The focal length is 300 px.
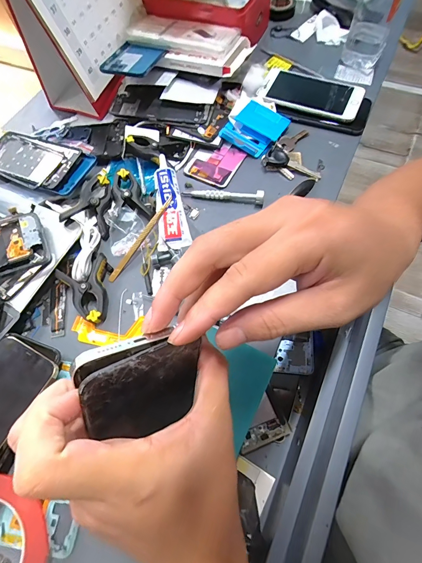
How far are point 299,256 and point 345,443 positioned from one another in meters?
0.296

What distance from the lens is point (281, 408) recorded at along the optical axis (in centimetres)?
43.9

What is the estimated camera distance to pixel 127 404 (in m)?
0.184

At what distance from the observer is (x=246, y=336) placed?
17.9 cm

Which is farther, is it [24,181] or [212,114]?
[212,114]

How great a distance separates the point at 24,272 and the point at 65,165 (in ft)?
0.532

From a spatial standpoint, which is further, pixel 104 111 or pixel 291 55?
pixel 291 55

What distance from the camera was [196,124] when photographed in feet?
1.508

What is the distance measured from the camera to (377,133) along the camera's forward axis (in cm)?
139.8

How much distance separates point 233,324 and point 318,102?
595 millimetres

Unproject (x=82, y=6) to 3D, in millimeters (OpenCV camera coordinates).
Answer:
(-183, -390, 429)

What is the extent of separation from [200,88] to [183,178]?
16.7 cm

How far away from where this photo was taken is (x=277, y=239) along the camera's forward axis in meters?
0.163

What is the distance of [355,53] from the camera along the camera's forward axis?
1.646 ft

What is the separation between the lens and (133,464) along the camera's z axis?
15.0 cm

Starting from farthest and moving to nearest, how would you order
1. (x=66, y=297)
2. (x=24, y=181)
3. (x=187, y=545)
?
(x=24, y=181) > (x=66, y=297) > (x=187, y=545)

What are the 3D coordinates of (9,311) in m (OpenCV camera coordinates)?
(-0.231, 0.035, 0.347)

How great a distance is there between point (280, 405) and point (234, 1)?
69.0 cm

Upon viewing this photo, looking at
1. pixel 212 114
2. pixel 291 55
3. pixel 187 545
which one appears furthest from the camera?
pixel 291 55

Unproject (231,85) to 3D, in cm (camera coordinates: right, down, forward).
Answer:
(3.2, -31.4, 48.6)

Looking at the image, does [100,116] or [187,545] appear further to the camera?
[100,116]

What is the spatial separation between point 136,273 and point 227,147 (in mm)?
235

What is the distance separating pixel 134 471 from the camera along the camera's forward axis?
149mm
